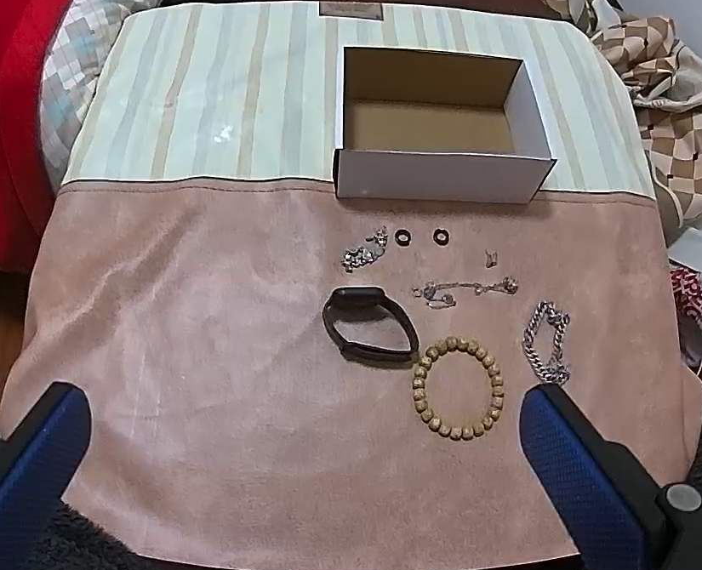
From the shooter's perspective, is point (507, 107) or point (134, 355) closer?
point (134, 355)

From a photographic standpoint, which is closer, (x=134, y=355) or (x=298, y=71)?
(x=134, y=355)

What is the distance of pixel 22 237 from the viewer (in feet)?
1.848

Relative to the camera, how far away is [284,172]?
447mm

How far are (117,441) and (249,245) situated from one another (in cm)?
18.9

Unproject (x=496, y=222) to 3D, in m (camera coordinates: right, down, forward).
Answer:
(0.128, -0.053, 0.441)

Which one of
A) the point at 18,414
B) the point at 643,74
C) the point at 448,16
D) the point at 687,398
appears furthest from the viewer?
the point at 643,74

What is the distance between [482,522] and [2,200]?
0.598m

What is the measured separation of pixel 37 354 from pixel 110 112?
256 mm

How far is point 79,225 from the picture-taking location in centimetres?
41.3

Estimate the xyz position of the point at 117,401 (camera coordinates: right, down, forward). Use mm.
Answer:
(-172, 91, 358)

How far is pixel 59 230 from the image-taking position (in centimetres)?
41.1

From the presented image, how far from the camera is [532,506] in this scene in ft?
1.151

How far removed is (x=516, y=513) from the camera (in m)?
0.348

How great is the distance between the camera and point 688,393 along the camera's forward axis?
419mm

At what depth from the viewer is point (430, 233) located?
0.434 m

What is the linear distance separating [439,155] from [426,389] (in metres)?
0.175

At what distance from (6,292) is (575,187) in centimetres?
91.9

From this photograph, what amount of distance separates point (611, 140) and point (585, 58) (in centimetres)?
12.3

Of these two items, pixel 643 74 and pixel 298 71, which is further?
pixel 643 74

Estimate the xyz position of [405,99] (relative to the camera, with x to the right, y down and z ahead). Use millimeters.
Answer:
(55, -179, 484)

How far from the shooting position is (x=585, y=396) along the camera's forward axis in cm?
38.4

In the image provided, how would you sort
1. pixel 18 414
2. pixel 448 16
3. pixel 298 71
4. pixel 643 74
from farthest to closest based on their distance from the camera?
pixel 643 74 → pixel 448 16 → pixel 298 71 → pixel 18 414
